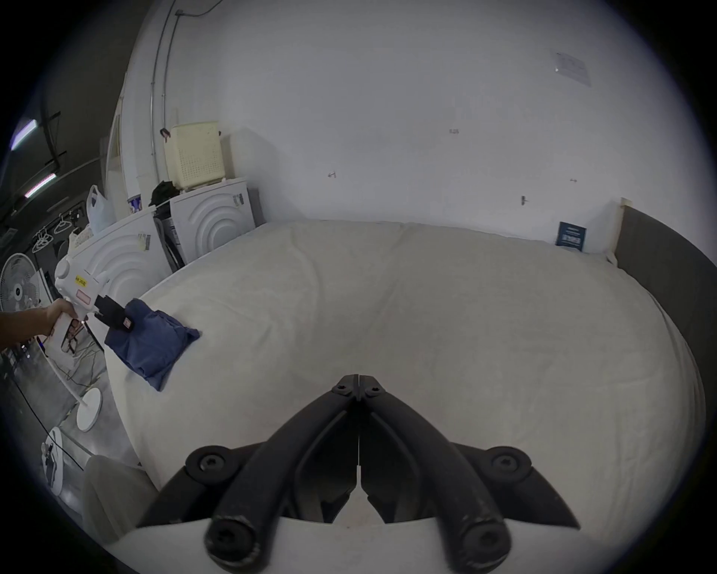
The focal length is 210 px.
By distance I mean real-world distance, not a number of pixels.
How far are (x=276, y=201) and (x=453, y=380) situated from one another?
1.44 metres

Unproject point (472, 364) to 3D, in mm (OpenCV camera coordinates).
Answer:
(177, 121, 287)

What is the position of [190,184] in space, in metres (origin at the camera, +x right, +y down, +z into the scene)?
(-1.085, -0.666, 0.976)

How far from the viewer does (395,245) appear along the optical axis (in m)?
0.71

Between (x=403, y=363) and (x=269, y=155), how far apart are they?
1.44 metres

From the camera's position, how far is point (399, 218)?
104.2 centimetres

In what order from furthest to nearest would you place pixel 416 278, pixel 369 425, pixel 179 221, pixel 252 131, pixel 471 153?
pixel 252 131, pixel 179 221, pixel 471 153, pixel 416 278, pixel 369 425

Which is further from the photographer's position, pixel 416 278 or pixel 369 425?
pixel 416 278

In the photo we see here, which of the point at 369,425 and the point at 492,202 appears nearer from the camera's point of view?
the point at 369,425

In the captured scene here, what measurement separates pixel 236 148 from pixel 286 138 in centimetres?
52.1

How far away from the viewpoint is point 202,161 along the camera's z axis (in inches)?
39.41

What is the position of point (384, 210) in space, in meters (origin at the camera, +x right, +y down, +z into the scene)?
(0.137, -0.399, 1.053)

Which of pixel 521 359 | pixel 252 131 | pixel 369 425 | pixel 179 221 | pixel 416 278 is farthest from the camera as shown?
pixel 252 131

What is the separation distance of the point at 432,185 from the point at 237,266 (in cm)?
90.5

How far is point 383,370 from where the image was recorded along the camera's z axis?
0.986 feet

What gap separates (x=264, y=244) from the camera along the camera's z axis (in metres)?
0.83

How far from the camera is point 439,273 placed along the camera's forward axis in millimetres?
531

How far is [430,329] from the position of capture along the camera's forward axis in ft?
1.19

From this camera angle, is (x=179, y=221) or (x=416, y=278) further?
(x=179, y=221)

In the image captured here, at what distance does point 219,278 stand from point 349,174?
81.8 centimetres

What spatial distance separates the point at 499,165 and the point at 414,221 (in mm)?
506

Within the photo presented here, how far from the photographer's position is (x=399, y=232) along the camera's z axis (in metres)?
0.85

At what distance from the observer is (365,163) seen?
963 mm
